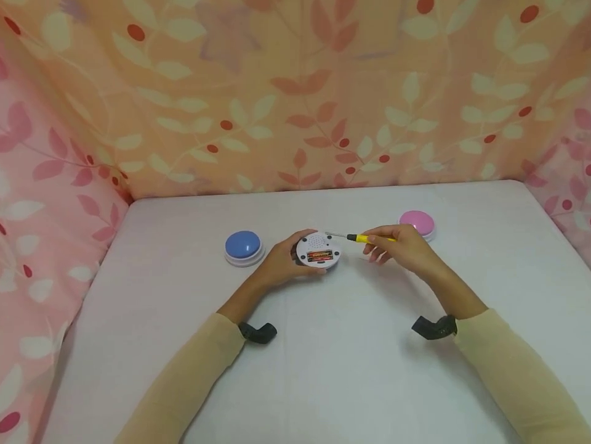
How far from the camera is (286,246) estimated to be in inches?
21.98

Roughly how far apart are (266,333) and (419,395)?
25.5 centimetres

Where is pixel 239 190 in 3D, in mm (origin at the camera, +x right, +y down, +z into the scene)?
(-147, -93, 763)

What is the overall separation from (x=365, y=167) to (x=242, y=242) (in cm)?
35.3

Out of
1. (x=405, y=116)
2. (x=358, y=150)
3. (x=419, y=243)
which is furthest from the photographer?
(x=358, y=150)

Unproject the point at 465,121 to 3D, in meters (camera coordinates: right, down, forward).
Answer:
(0.356, -0.232, 0.584)

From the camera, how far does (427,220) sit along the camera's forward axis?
0.610m

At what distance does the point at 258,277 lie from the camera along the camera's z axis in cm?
50.8

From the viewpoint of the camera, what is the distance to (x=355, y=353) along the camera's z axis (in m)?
0.465

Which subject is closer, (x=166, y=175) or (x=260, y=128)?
(x=260, y=128)

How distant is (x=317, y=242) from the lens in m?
0.580

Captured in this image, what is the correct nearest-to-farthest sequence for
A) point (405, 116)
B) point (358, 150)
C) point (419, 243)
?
1. point (419, 243)
2. point (405, 116)
3. point (358, 150)

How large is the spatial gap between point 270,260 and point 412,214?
33.8cm

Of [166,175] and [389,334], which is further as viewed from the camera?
[166,175]

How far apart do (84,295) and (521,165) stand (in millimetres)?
1046

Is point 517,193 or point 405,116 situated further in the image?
point 517,193

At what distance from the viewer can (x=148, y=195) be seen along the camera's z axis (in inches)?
30.11

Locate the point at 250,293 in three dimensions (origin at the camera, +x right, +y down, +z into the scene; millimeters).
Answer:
(-76, 136, 499)

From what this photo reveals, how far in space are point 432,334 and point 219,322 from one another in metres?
0.324

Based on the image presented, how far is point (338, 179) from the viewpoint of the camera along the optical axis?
0.723 metres

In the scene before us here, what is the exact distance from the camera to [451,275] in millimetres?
419

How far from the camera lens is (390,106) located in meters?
0.563

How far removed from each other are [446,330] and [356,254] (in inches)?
9.35
